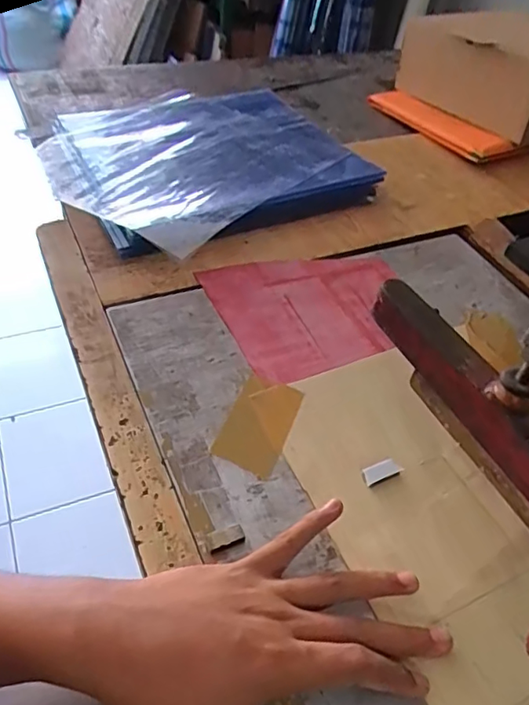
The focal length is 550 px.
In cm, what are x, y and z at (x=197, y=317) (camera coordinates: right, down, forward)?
(-6.0, -3.1, 49.2)

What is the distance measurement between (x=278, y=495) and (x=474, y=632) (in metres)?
0.144

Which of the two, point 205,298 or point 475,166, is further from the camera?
point 475,166

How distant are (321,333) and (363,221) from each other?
210 millimetres

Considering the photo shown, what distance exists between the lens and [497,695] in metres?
0.309

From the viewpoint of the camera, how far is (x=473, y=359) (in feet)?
1.201

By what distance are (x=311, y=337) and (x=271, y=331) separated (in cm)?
4.0

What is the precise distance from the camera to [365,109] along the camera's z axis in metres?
0.897

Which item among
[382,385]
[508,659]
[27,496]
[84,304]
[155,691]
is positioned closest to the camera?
[155,691]

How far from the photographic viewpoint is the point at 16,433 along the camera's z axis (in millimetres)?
1418

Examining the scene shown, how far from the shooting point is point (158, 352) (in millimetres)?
463

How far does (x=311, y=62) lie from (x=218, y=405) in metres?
0.854

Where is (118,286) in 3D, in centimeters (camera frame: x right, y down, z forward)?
(-13.7, -6.2, 52.1)

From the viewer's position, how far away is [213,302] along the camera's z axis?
512 millimetres

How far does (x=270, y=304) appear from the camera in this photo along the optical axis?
51.4 cm

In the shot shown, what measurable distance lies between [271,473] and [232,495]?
3.3 centimetres

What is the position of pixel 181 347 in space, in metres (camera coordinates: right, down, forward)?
(-0.070, -0.004, 0.469)

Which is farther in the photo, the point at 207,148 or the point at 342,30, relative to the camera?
the point at 342,30

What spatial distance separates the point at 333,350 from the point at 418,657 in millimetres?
244

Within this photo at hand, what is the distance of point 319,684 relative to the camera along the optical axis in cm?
28.1

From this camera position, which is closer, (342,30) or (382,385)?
(382,385)

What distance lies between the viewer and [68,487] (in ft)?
4.340

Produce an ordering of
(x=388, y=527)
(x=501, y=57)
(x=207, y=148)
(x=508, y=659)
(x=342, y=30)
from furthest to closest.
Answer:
(x=342, y=30), (x=501, y=57), (x=207, y=148), (x=388, y=527), (x=508, y=659)
